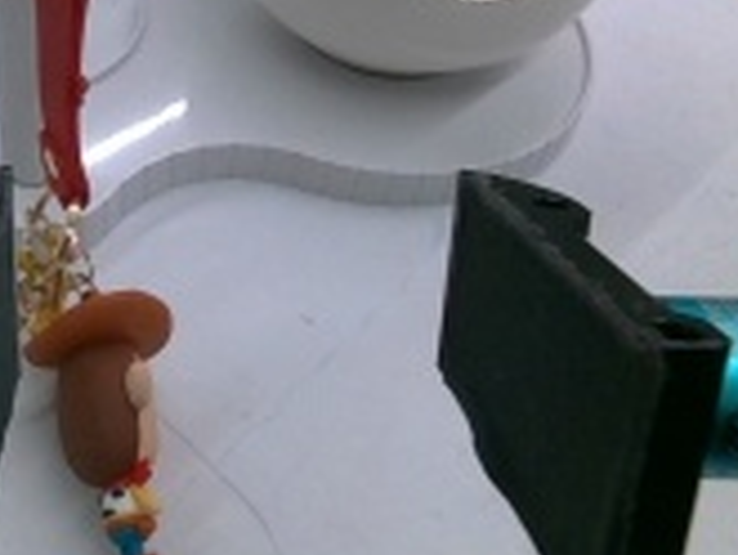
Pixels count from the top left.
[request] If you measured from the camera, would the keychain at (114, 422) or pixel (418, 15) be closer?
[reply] The keychain at (114, 422).
